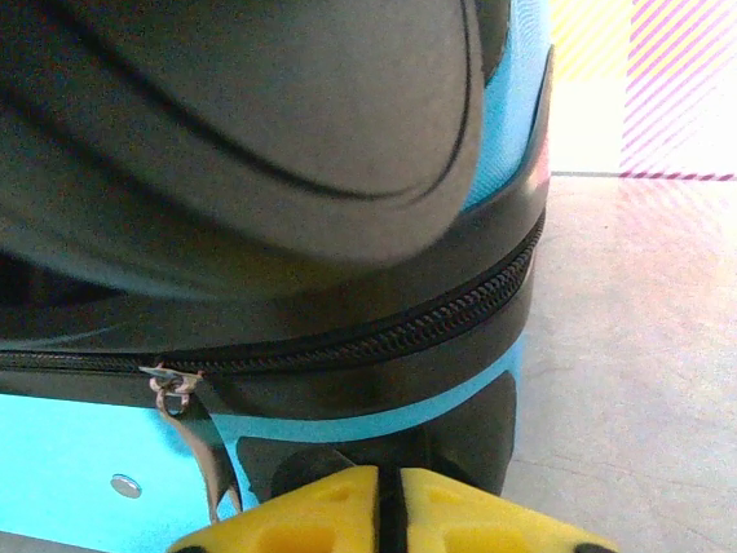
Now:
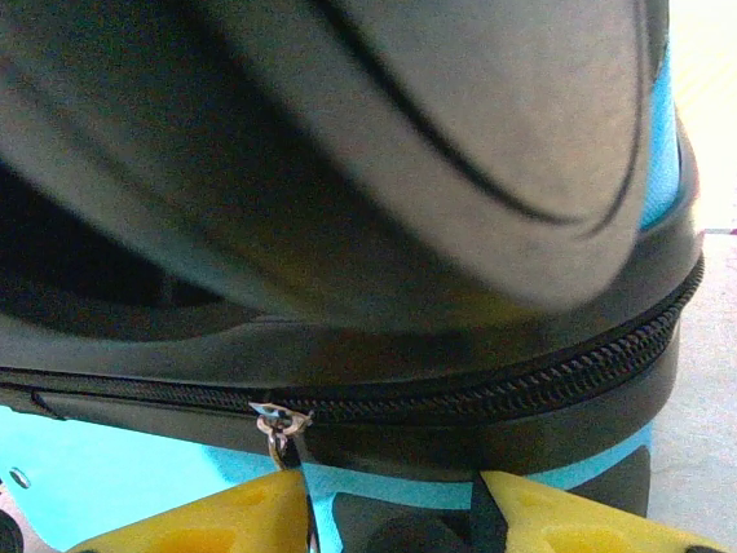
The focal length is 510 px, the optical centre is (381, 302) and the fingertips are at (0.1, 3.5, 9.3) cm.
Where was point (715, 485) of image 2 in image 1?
[580, 381]
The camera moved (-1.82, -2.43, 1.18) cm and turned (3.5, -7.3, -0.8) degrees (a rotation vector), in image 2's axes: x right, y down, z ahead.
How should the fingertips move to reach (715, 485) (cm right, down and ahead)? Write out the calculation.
In image 1: (580, 381)
Lens distortion: small
With the camera's turn undone = (580, 381) rotated by (-3.5, 7.3, 0.8) degrees = (661, 423)
Shift in y = 423 − 485 = -62 px
Pixels from centre = 423 − 302 = 121 px
Depth = (focal length × move down − pixels from centre × move ahead) / shift = (510 × (-2.43) − 121 × 1.18) / (-62) = (-1239.3 − 142.78) / (-62) = -1382.08 / (-62) = 22.3 cm
Right of the camera ≈ 14.8 cm
Down from the camera ≈ 8.1 cm
From the fingertips = (right, down, depth) − fingertips = (14.8, 8.1, 22.3) − (0.1, 3.5, 9.3) = (14.7, 4.6, 13.0) cm
Is that point where the fingertips would close? no
